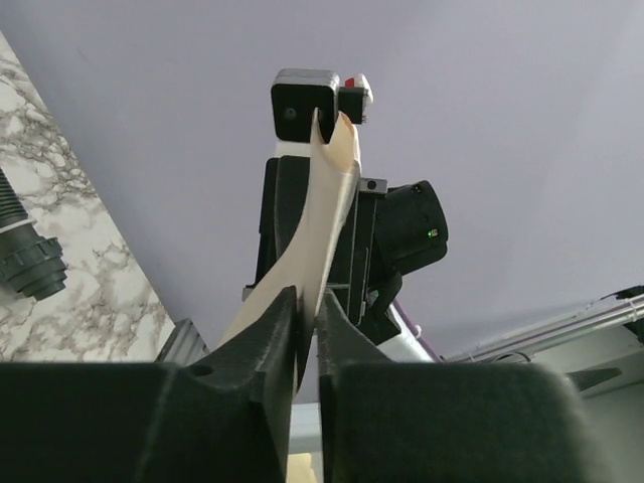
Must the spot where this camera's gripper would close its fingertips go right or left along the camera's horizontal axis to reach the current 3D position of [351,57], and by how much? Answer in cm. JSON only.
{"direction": "right", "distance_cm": 4.9}

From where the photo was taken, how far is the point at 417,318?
808 millimetres

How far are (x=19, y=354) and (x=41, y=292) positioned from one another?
7.0 centimetres

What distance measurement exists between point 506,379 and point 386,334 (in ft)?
1.146

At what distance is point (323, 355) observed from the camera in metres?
0.083

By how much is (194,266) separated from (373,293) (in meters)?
0.496

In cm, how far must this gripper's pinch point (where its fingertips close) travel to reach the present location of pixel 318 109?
14.8

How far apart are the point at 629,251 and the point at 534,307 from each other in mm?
208

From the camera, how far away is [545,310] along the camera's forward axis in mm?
811

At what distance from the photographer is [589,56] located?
0.633 metres

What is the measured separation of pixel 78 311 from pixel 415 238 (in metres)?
0.462

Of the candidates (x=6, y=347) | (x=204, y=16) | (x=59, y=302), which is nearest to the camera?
(x=6, y=347)

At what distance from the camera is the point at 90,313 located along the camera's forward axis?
541 mm

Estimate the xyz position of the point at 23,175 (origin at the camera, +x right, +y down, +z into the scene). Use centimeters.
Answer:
(-39.7, -9.3, 51.2)

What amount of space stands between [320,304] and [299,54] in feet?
1.971

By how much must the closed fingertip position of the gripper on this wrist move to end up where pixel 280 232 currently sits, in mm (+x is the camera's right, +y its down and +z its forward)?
(-18, -26, 71)

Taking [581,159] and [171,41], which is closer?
[171,41]

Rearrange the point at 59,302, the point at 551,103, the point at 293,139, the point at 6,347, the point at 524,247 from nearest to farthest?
the point at 293,139
the point at 6,347
the point at 59,302
the point at 551,103
the point at 524,247

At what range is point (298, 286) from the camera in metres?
0.144

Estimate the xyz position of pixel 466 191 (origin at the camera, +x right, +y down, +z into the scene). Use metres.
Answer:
(0.256, -0.099, 0.715)

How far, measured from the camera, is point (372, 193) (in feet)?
0.835

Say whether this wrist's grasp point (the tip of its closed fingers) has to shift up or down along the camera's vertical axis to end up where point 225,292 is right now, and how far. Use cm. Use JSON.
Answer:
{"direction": "down", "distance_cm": 7.2}

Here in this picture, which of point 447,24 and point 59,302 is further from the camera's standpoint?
point 447,24

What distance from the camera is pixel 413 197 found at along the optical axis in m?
0.316

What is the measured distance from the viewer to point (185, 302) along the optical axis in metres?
0.781

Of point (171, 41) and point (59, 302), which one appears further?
point (171, 41)

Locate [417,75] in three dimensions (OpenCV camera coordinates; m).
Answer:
(0.150, -0.278, 0.640)
